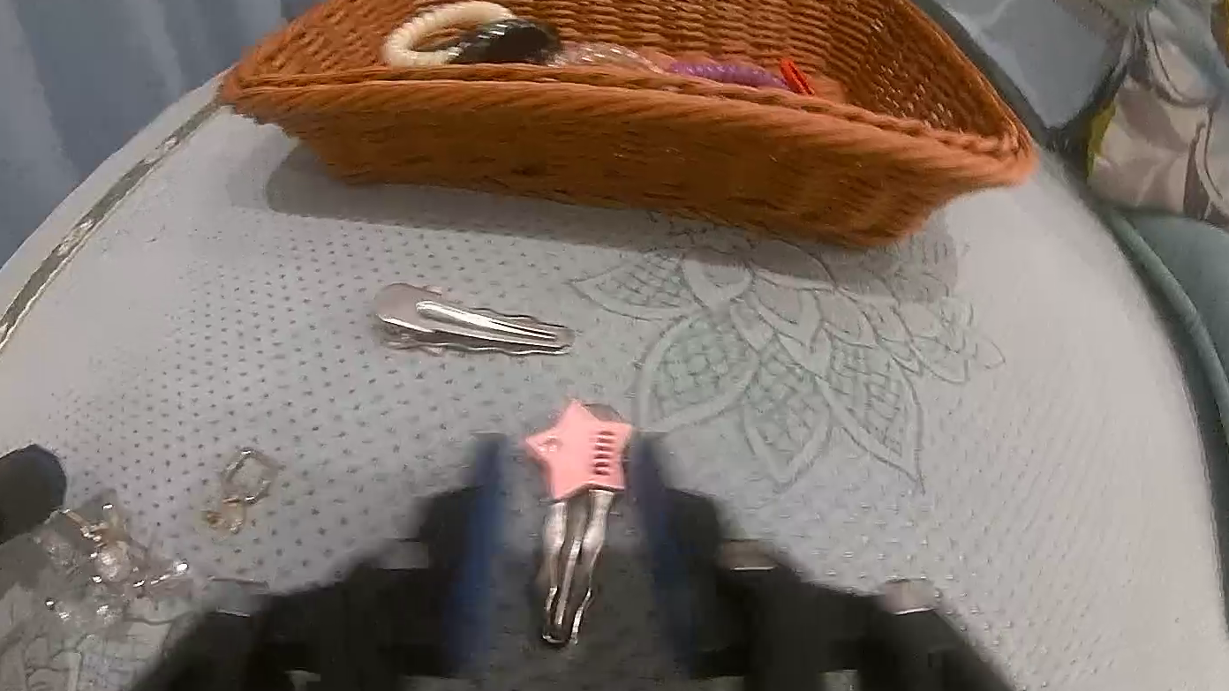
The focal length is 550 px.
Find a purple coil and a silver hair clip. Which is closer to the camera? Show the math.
Purple coil: at (739, 70), depth ≈ 20.6 cm
Silver hair clip: at (415, 317), depth ≈ 14.9 cm
Depths: 14.9 < 20.6
Closer to the camera: silver hair clip
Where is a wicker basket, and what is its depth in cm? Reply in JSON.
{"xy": [920, 133], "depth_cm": 11.8}
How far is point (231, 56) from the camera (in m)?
0.517
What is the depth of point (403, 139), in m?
0.174
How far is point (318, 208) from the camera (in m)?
0.202
